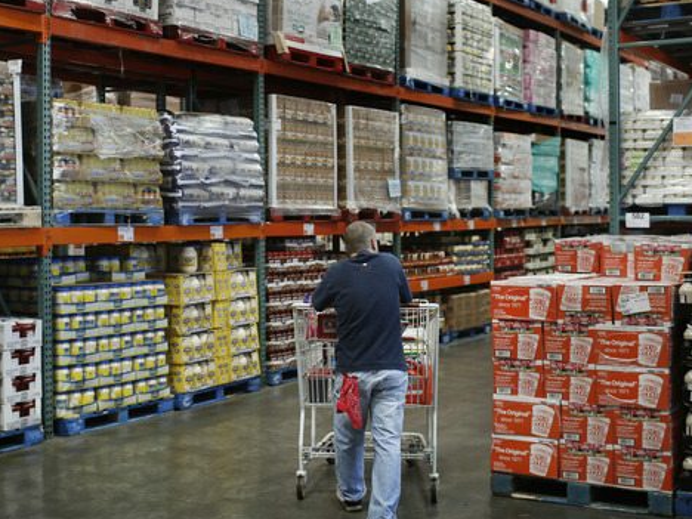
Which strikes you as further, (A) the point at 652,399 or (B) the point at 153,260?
(B) the point at 153,260

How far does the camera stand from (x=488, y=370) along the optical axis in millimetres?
11015

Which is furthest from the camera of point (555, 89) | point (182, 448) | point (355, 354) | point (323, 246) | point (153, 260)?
point (555, 89)

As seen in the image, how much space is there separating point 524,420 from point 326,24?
19.3 ft

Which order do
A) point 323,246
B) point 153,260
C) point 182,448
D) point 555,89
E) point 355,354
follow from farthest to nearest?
point 555,89 > point 323,246 > point 153,260 > point 182,448 > point 355,354

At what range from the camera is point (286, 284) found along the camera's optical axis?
10185mm

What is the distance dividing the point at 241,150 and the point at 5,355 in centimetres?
337

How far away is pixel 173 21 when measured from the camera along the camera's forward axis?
8421 millimetres

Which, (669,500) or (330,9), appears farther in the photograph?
(330,9)

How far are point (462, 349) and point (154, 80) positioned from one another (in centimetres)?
551

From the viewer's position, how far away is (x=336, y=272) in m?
5.39

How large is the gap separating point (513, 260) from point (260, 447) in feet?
30.5

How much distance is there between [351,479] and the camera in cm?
557

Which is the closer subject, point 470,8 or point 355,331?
point 355,331

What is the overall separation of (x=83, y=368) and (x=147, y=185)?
1792mm

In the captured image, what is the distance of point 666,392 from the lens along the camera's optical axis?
18.2 ft

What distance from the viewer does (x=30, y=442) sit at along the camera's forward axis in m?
7.13

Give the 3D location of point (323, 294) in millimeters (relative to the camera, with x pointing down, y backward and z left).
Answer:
(212, -5416, 138)

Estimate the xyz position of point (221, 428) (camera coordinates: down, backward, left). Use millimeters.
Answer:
(1481, -7893, 1098)

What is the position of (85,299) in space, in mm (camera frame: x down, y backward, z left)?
(341, -7652, 2235)

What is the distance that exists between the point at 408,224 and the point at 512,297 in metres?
6.17

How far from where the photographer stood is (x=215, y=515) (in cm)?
550

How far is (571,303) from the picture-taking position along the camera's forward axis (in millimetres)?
5773
